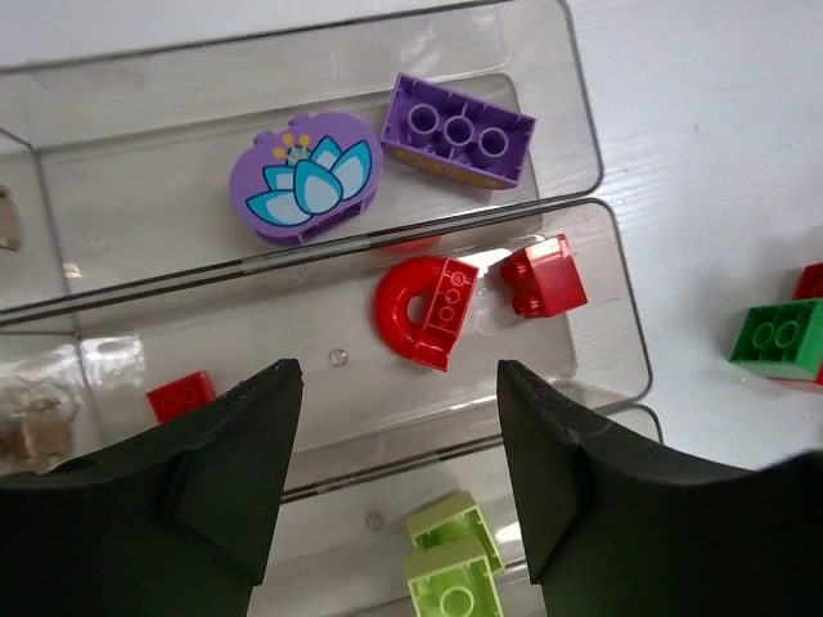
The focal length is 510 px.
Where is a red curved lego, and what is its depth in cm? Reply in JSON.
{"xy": [444, 279], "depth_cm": 22.0}
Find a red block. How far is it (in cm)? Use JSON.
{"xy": [189, 392], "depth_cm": 21.3}
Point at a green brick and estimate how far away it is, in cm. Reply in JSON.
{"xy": [778, 343], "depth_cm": 22.7}
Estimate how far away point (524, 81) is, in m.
0.246
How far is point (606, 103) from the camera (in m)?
0.251
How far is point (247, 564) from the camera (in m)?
0.107
